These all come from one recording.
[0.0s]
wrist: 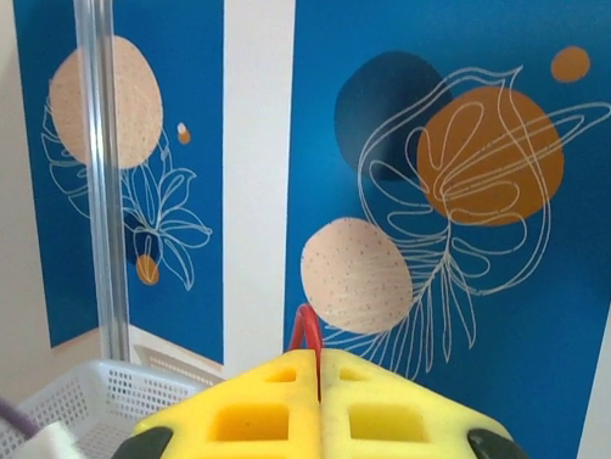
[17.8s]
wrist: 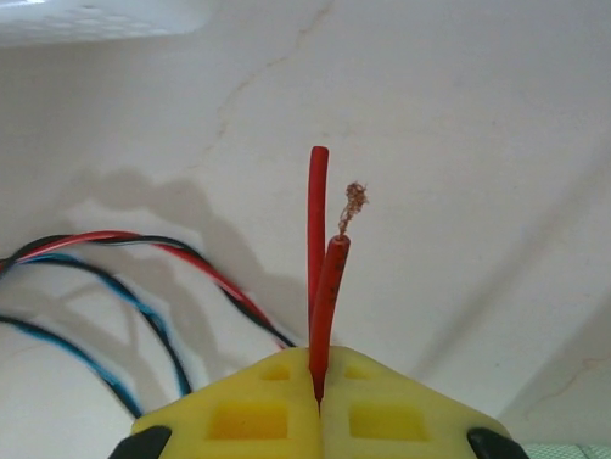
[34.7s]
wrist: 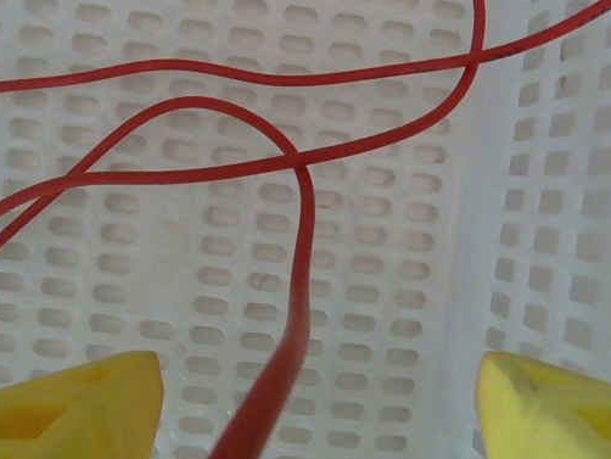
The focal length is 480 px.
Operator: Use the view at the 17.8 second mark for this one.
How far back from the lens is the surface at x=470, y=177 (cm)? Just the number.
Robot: 17.7
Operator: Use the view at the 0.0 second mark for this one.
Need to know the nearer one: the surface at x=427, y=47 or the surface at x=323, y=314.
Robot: surface at x=427, y=47
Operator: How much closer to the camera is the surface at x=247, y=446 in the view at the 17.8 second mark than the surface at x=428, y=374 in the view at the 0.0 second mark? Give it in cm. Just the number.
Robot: 57.8
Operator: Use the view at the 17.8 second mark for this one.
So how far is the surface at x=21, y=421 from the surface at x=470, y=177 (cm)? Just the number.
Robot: 21.8
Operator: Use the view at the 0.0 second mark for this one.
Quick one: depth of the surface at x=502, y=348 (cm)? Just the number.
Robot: 57.9
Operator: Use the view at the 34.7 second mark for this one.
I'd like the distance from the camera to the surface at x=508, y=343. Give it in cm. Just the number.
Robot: 13.5
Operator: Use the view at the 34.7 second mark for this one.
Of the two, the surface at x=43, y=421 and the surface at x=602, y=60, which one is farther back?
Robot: surface at x=602, y=60
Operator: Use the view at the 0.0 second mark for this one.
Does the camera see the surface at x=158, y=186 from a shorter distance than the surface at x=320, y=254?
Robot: no
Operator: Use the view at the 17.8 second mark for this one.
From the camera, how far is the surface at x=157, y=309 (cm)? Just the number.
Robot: 20.2
